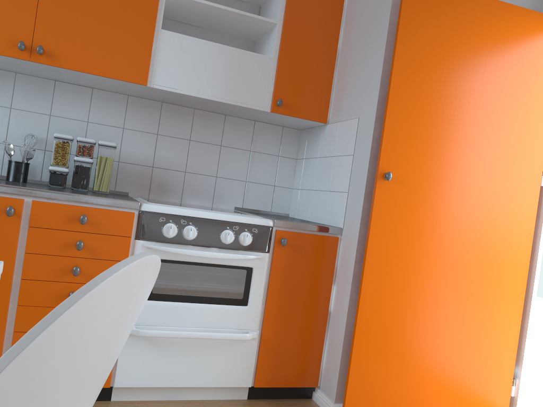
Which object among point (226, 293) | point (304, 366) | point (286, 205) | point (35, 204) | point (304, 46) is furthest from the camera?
point (286, 205)

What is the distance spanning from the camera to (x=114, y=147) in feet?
7.79

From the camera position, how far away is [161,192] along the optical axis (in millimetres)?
2675

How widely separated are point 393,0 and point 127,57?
4.18 ft

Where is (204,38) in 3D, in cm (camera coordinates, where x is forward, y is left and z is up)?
(272, 31, 93)

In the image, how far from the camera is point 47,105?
8.07 feet

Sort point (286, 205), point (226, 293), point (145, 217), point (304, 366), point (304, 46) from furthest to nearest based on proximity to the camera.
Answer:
point (286, 205) → point (304, 46) → point (304, 366) → point (226, 293) → point (145, 217)

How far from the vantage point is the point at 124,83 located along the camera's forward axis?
7.52 ft

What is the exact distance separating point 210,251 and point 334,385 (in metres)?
0.87

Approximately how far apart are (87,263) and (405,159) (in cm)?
144

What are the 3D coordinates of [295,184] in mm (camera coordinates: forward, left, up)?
(2909, -237, 84)

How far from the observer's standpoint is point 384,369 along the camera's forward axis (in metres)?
2.11

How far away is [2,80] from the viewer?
2.38 metres

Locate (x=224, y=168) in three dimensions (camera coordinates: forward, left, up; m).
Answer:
(2.79, 0.20, 0.18)

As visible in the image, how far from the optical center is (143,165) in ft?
8.66

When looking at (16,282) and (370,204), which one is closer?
(16,282)

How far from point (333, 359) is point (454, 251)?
0.76 m

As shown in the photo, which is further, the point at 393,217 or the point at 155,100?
the point at 155,100

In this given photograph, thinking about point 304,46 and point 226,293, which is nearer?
point 226,293

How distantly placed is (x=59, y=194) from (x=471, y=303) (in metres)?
1.90

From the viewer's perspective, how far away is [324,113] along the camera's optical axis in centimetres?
260

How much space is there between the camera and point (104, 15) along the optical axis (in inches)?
86.4

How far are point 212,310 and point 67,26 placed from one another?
1448mm
